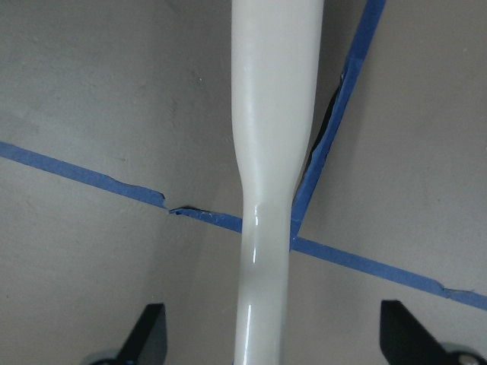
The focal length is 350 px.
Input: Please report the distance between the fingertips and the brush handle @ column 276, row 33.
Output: ~123 millimeters
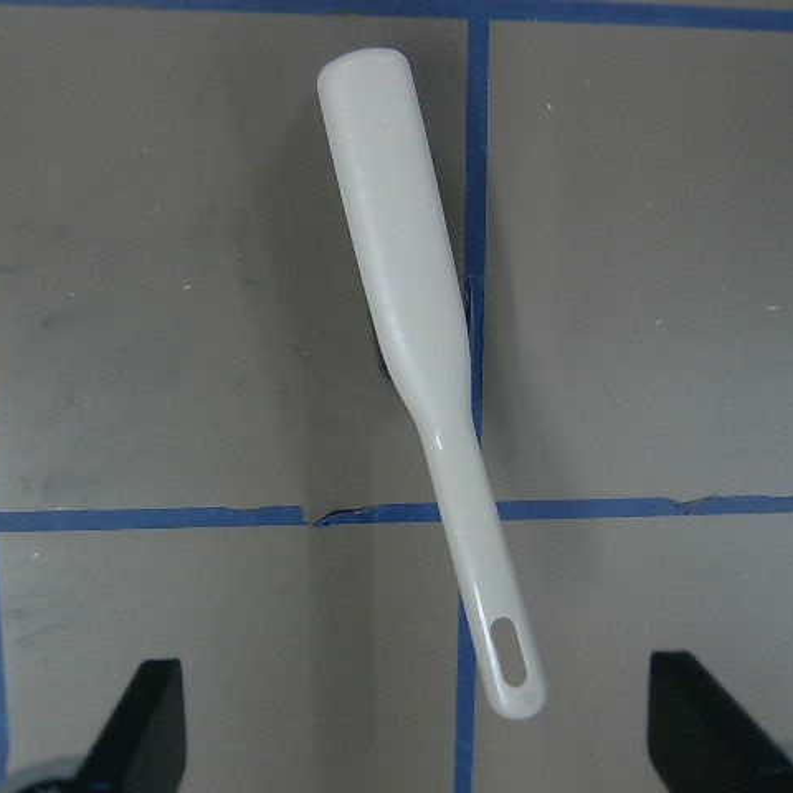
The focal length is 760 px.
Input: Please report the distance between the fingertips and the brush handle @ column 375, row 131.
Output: ~220 millimeters
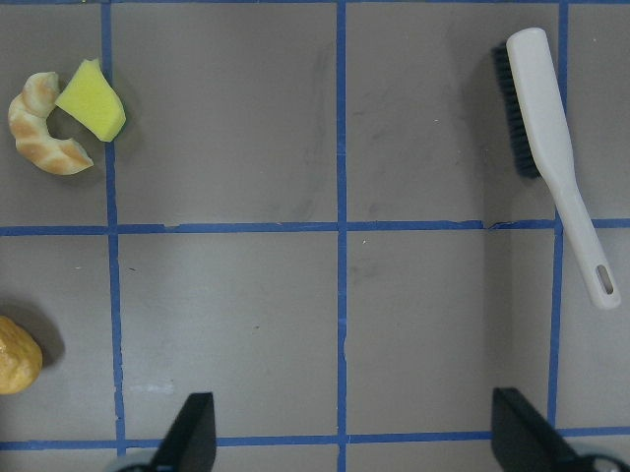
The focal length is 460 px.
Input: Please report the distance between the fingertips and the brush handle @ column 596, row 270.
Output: ~358 millimeters
